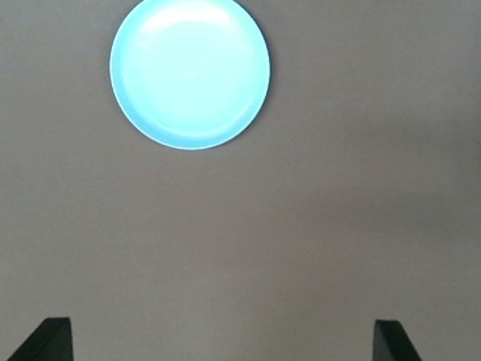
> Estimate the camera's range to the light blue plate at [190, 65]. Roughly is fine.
60 cm
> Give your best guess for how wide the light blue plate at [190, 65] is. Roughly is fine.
18 cm
